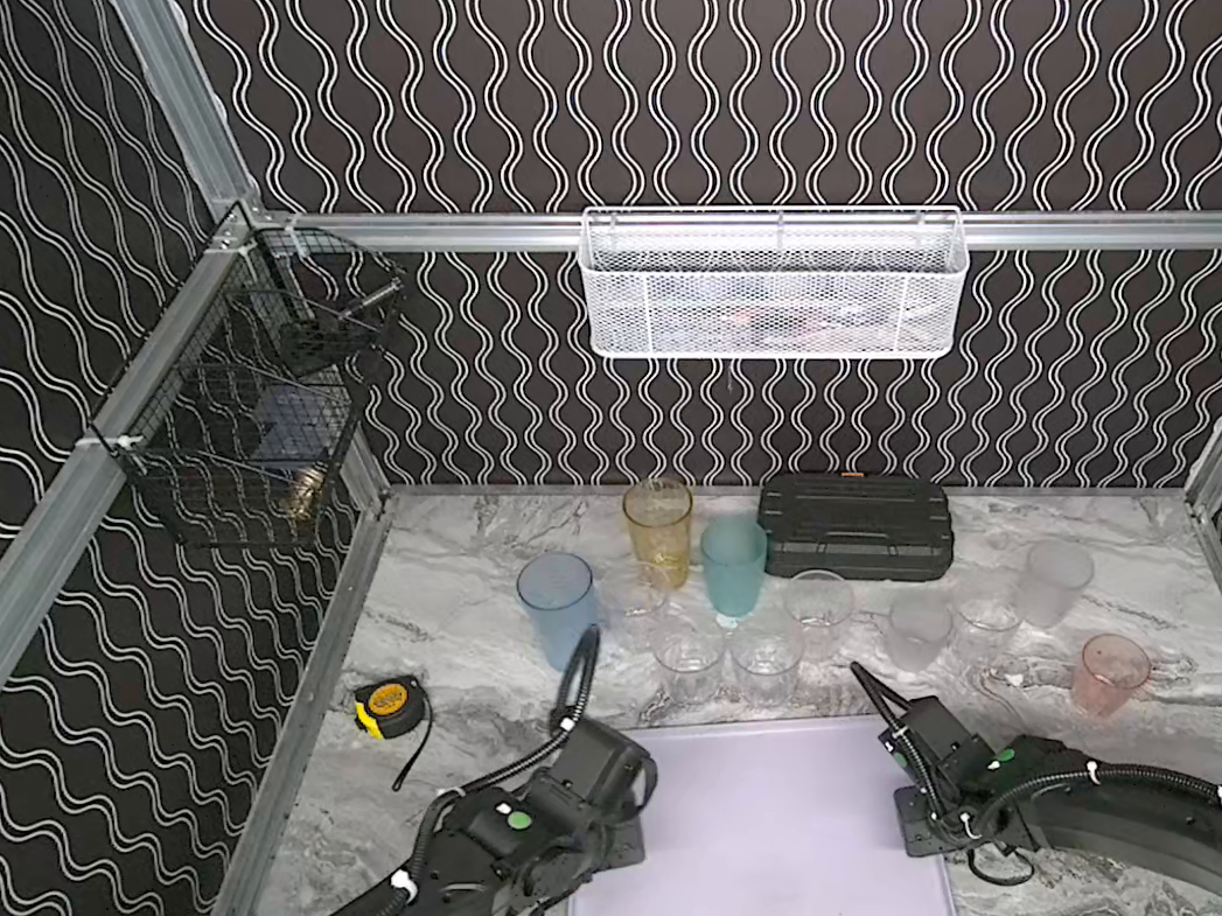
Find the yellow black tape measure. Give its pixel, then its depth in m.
(386, 706), 0.975 m
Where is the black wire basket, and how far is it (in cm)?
(239, 414), 95.2 cm
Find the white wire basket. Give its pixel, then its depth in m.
(745, 284), 0.615 m
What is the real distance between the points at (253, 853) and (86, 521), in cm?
43.6
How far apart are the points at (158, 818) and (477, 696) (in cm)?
32.5
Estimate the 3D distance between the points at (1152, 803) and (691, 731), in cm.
53.5
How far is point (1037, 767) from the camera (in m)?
0.652
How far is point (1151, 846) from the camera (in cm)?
55.0
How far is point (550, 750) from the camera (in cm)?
66.5
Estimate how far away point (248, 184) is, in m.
0.911
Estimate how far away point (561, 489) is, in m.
1.261
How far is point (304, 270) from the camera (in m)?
0.995
